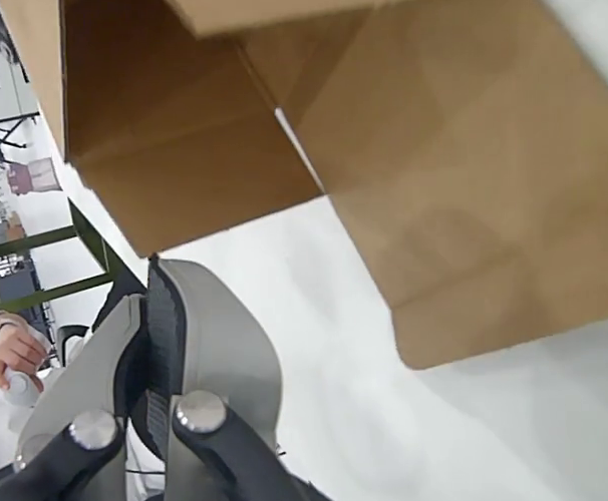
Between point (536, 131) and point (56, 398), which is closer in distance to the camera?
point (56, 398)

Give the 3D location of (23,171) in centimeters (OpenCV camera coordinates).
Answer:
(-62.2, -18.8, 96.5)

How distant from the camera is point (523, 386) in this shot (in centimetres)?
13.1

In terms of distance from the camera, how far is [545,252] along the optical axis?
4.53 inches

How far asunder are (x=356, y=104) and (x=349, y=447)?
14.2 cm

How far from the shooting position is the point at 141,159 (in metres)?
0.148

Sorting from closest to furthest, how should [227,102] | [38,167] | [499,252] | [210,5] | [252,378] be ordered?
[210,5], [252,378], [499,252], [227,102], [38,167]

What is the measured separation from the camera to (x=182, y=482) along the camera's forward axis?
7.6 cm

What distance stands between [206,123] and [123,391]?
0.333 ft

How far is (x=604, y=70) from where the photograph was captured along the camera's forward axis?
97 mm

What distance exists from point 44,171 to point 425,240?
3.509ft

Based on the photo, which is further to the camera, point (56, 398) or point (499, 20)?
point (499, 20)

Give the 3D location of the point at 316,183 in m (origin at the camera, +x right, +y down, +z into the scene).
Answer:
(0.003, -0.023, 0.171)

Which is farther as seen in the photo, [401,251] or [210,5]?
[401,251]

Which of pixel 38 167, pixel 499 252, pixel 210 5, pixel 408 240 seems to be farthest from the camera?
pixel 38 167

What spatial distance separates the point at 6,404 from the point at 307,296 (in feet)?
2.357

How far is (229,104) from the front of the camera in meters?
0.168

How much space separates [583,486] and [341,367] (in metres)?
0.089

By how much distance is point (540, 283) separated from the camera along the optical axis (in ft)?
0.386

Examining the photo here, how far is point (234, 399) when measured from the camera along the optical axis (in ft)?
0.293

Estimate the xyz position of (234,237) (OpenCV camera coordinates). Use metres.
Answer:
(-0.035, -0.007, 0.238)

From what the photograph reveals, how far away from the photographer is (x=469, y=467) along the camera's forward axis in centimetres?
15.6
